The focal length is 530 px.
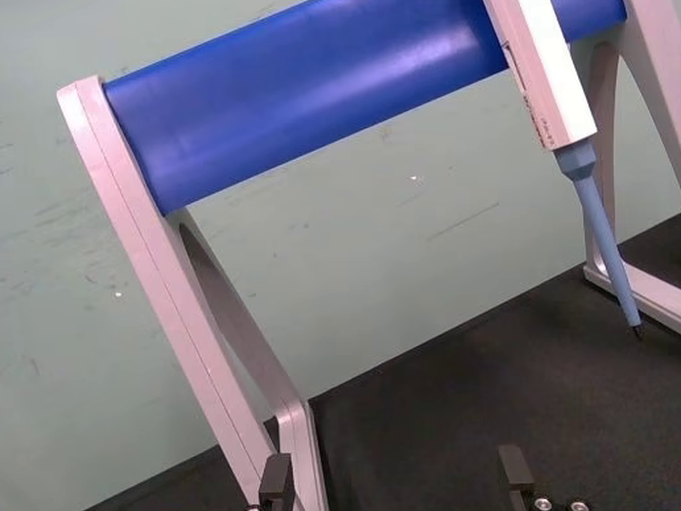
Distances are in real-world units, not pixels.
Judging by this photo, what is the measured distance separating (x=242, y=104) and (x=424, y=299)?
516 mm

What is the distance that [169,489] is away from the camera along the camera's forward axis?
0.386 metres

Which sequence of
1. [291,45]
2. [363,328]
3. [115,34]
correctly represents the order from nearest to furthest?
[291,45]
[115,34]
[363,328]

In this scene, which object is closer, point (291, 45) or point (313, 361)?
point (291, 45)

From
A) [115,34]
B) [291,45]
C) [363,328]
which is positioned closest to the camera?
[291,45]

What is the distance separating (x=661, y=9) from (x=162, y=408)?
0.691 m

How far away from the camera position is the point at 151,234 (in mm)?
261

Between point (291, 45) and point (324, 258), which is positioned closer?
point (291, 45)

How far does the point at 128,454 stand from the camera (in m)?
0.730

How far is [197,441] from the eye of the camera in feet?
2.376

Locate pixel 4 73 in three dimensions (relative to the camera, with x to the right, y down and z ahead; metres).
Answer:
(-0.362, -0.196, 0.593)

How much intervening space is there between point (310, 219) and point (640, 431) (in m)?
0.483

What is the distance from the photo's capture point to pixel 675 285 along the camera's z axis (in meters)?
0.346

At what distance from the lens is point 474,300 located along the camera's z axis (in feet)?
2.429

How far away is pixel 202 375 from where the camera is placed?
26.2 centimetres

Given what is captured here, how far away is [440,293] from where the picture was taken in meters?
0.731

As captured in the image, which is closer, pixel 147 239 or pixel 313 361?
pixel 147 239

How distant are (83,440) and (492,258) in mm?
614

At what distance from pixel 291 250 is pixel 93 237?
23.5 centimetres

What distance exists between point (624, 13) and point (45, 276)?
0.649 meters

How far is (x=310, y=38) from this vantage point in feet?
0.857

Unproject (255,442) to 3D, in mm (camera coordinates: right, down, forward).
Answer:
(-43, 94, 263)

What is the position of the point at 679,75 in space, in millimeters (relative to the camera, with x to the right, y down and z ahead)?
(171, -91, 254)
